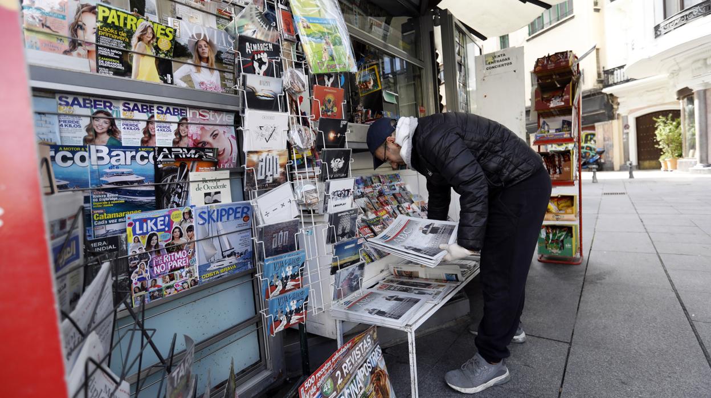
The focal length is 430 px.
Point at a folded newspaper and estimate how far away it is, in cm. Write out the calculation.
Pixel: (416, 239)
Edge pixels: (367, 240), (456, 238)
Size in the image = sqrt((456 - 367)**2 + (240 - 238)**2) = 89 px
Real size ~ 39.4 cm
Distance = focal length * real size / size in the image = 430 * 39.4 / 89 = 190.4 cm
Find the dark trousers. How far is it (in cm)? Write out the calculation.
Pixel: (509, 260)
Edge pixels: (489, 361), (542, 167)
Size in the image = sqrt((542 - 489)**2 + (361 - 167)**2) = 201 px
Real size ~ 87.4 cm
Distance = focal length * real size / size in the image = 430 * 87.4 / 201 = 187.0 cm
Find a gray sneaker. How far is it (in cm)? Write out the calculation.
Pixel: (477, 375)
Edge pixels: (445, 380), (507, 371)
Size in the image = sqrt((507 - 445)**2 + (380 - 371)**2) = 63 px
Real size ~ 27.6 cm
Distance = focal length * real size / size in the image = 430 * 27.6 / 63 = 188.4 cm
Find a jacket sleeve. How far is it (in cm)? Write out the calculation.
Pixel: (462, 183)
Edge pixels: (444, 129), (481, 248)
Size in the image = sqrt((481 - 444)**2 + (248 - 129)**2) = 125 px
Real size ~ 50.0 cm
Distance = focal length * real size / size in the image = 430 * 50.0 / 125 = 172.0 cm
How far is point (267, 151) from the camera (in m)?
1.508
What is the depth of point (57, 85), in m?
1.251
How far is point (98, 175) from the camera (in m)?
1.352
